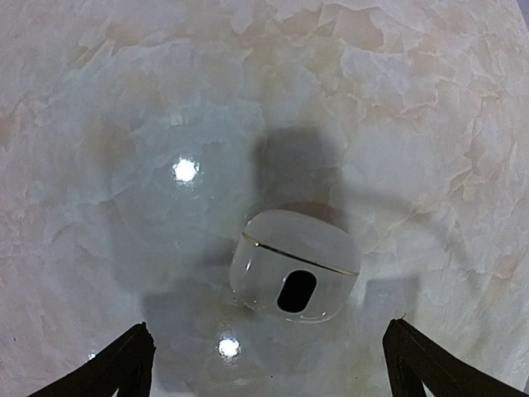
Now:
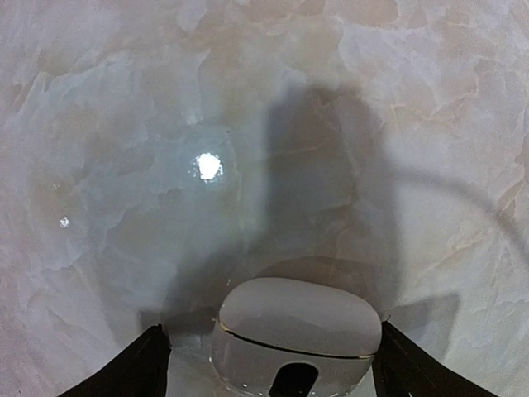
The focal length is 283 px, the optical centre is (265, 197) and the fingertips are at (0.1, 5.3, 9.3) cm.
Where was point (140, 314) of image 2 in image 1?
[169, 245]
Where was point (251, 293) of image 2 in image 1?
[269, 216]
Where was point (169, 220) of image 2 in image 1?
[208, 164]
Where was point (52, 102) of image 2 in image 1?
[118, 65]
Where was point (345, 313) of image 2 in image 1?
[336, 237]
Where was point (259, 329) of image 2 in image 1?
[275, 240]
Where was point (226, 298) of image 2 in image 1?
[251, 222]
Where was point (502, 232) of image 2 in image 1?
[453, 207]
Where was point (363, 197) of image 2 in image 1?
[349, 163]
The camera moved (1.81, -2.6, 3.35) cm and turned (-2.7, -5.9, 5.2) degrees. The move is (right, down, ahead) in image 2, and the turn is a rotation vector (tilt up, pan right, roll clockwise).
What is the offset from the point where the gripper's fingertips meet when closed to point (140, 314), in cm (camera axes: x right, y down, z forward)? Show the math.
Same point in image 1: (169, 245)
Lens distortion: too large to triangulate
Depth ≈ 9.4 cm
Right of the camera ≈ -4.8 cm
Down from the camera ≈ 4.5 cm
From the fingertips = (right, down, depth) - fingertips = (-4.8, 4.5, 9.4) - (0.1, 5.3, 9.3) = (-4.9, -0.8, 0.1) cm
Between the fingers? maybe
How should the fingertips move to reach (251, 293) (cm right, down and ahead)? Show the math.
Same point in image 1: (269, 216)
Lens distortion: small
Corrected for the turn = (269, 216) rotated by (2.7, 5.9, -5.2) degrees = (299, 201)
Parallax in y = 201 - 293 = -92 px
Pixels from centre = 201 - 197 = 4 px
Depth = (focal length × move down - pixels from centre × move ahead) / parallax = (283 × (-2.6) - 4 × 3.35) / (-92) = (-735.8 - 13.4) / (-92) = -749.2 / (-92) = 8.1 cm
Right of the camera = (x - centre x) × depth / focal length = (251 - 265) × 8.1 / 283 = -0.4 cm
Down from the camera = (y - centre y) × depth / focal length = (293 - 197) × 8.1 / 283 = 2.7 cm
From the fingertips = (right, down, depth) - fingertips = (-0.4, 2.7, 8.1) - (0.1, 5.3, 9.3) = (-0.5, -2.6, -1.2) cm
Between the fingers? no
